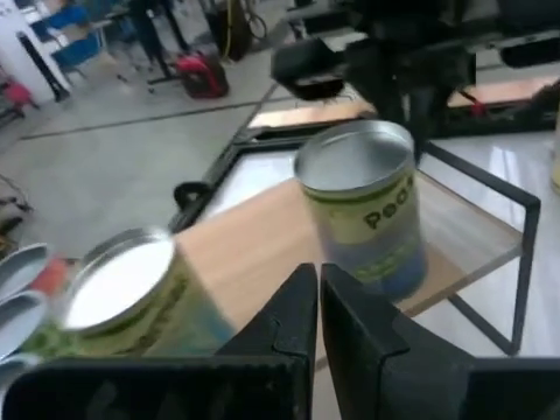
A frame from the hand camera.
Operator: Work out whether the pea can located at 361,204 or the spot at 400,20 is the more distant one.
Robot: the spot at 400,20
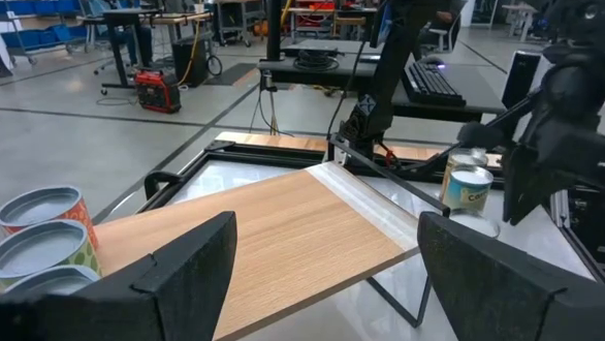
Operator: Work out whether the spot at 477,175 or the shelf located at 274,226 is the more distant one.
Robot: the spot at 477,175
